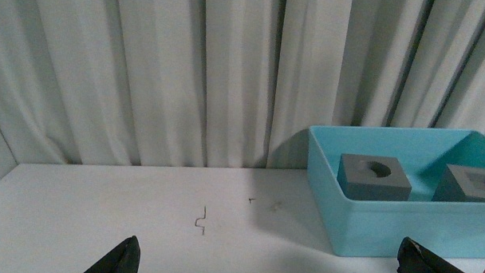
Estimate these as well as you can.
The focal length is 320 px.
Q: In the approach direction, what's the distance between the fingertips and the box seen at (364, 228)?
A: Approximately 9.6 in
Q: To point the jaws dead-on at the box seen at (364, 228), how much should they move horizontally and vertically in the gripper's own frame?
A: Right 6.3 in / down 7.8 in
